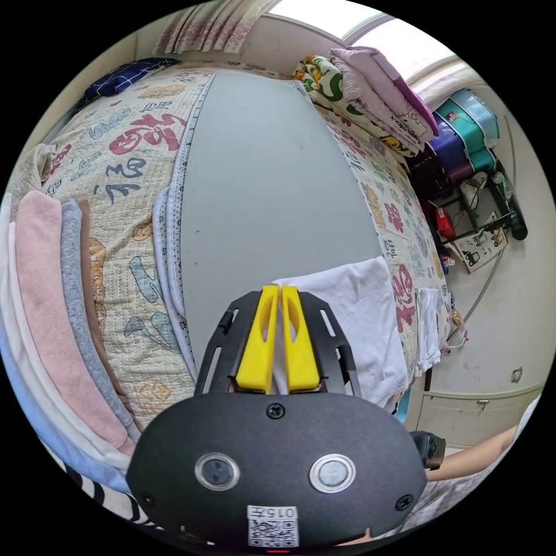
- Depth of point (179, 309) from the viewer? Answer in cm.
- ~21.2 cm
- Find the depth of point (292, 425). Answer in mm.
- ~42 mm
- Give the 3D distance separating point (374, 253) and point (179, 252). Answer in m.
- ~0.467 m
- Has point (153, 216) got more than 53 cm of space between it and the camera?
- No
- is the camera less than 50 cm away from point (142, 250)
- Yes
